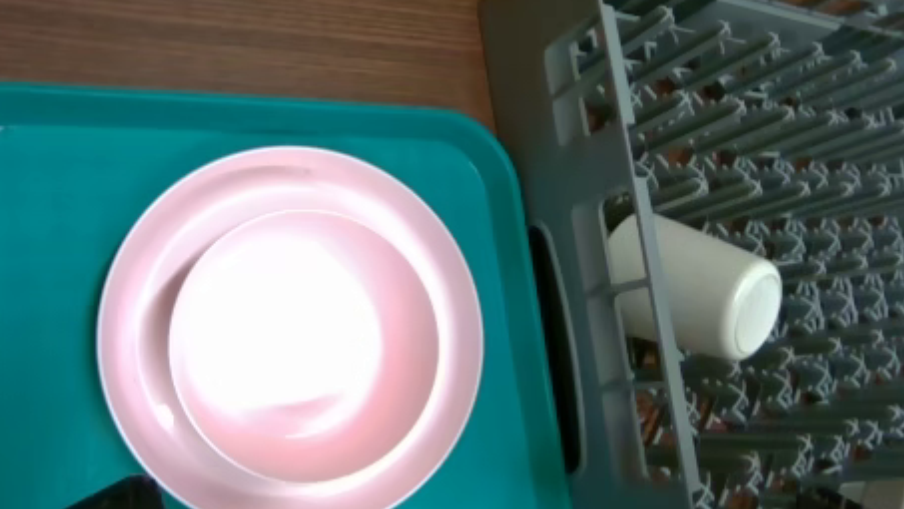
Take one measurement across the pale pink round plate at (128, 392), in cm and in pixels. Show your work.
Physical size ≈ 18.3 cm
Edges: (152, 203), (427, 478)
Apparent size = √((427 - 152)² + (478 - 203)²) = 389 px
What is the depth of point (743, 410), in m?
0.480
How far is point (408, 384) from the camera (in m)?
0.333
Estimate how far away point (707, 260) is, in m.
0.348
